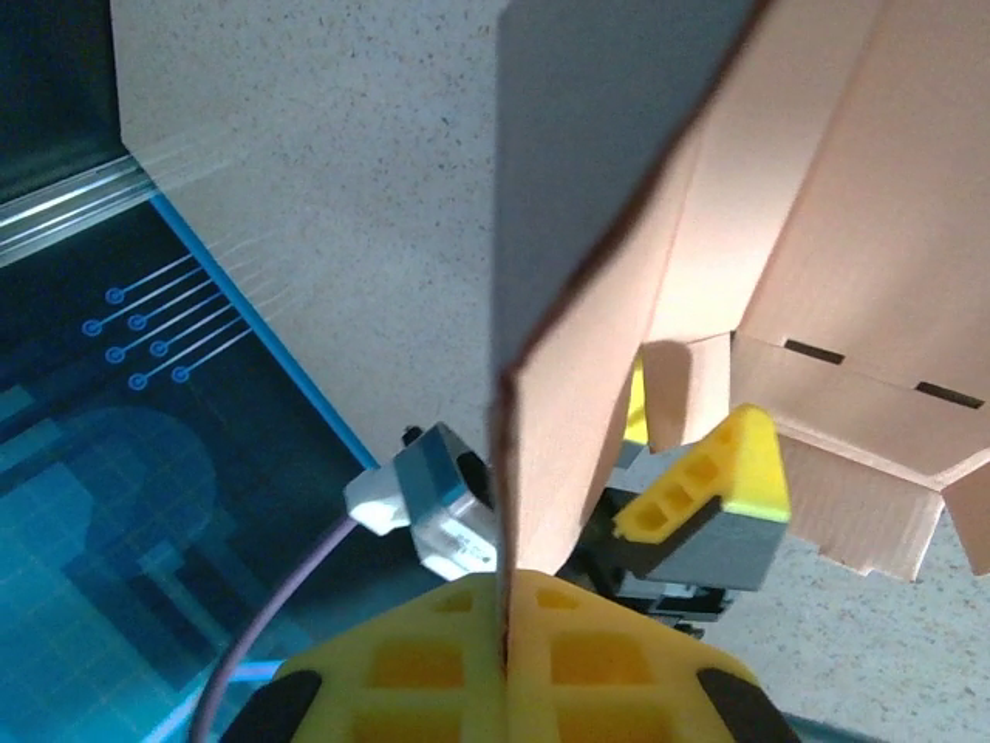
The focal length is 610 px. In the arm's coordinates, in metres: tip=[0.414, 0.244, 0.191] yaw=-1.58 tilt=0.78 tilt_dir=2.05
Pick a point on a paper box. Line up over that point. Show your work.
Paper box: pixel (806, 232)
Spot straight below the gripper: (860, 201)
Gap right in the picture ≈ -0.011 m
Gap up in the picture ≈ -0.013 m
Picture right, in the arm's axes = (cos(yaw), sin(yaw)) = (cos(-1.58), sin(-1.58)) = (-0.009, -1.000)
Picture up, in the arm's axes = (-sin(yaw), cos(yaw)) = (1.000, -0.009)
Move = gap right · picture right + gap up · picture up = -0.011 · (-0.009, -1.000) + (-0.013) · (1.000, -0.009) = (-0.013, 0.011) m
New position = tip + move = (0.414, 0.244) + (-0.013, 0.011) = (0.401, 0.255) m
Distance to move = √((-0.013)² + 0.011²) = 0.017 m
Already lined up (within 0.02 m)? 0.017 < 0.02, so yes
